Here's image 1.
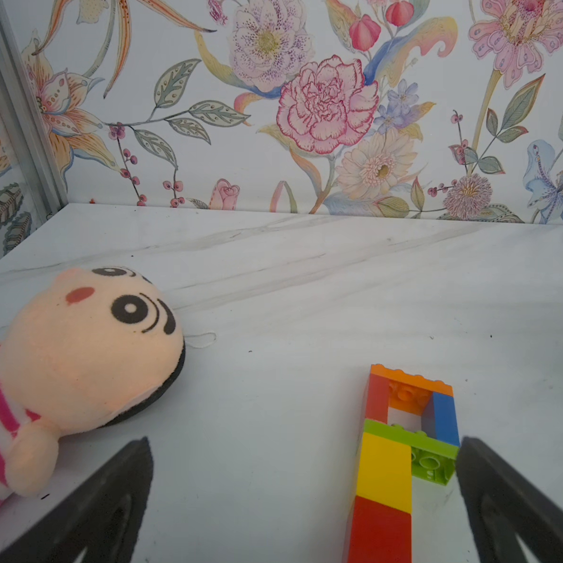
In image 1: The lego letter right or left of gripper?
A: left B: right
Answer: B
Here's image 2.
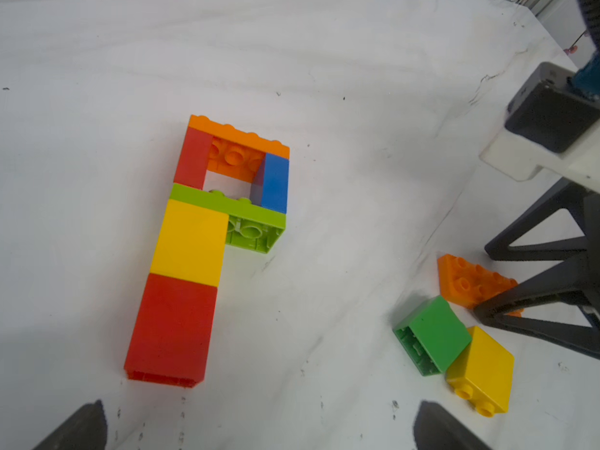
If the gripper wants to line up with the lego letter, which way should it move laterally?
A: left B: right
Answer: A
